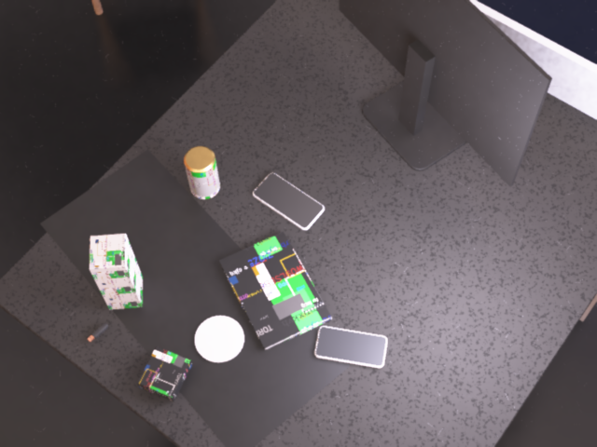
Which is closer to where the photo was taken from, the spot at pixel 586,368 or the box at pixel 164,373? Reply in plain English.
Measured from the camera, the closer of the spot at pixel 586,368 and the box at pixel 164,373 is the box at pixel 164,373.
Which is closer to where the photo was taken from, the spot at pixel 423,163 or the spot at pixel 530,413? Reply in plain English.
Measured from the camera, the closer of the spot at pixel 423,163 and the spot at pixel 530,413 is the spot at pixel 423,163.
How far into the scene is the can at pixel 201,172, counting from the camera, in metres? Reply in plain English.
The distance between the lens and the can at pixel 201,172 is 1.97 metres.
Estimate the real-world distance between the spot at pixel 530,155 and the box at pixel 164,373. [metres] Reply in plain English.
The box at pixel 164,373 lies at a distance from the spot at pixel 530,155 of about 0.95 metres.
